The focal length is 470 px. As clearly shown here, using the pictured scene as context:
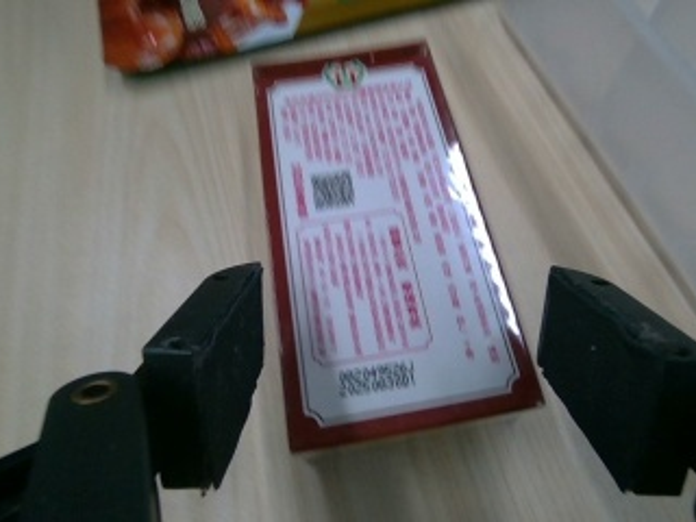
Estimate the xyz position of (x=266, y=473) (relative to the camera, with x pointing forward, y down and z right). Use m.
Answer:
(0.123, 0.055, -0.021)

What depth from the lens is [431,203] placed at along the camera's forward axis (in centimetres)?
12.8

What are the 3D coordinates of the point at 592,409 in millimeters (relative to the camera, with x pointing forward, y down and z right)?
(79, 25, 41)

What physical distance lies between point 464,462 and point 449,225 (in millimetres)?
62

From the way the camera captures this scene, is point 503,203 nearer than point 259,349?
No

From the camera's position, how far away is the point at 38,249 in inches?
6.08

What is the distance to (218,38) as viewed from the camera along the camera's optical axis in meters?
0.184

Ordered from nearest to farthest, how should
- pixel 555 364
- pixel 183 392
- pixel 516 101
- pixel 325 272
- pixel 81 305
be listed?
pixel 183 392 < pixel 555 364 < pixel 325 272 < pixel 81 305 < pixel 516 101

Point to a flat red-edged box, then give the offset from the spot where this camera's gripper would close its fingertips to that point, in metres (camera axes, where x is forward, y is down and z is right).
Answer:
(386, 229), offset (0.013, -0.015, -0.001)

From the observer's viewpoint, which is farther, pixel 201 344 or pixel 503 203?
pixel 503 203

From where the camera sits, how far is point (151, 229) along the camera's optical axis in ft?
0.512

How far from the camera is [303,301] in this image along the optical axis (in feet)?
0.384

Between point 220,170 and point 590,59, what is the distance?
12.6cm

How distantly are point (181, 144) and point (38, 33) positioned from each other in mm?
92

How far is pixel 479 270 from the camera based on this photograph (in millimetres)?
118

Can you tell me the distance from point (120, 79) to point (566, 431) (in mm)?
198

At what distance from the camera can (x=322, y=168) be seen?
0.134 m

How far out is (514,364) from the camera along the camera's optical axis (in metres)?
0.097
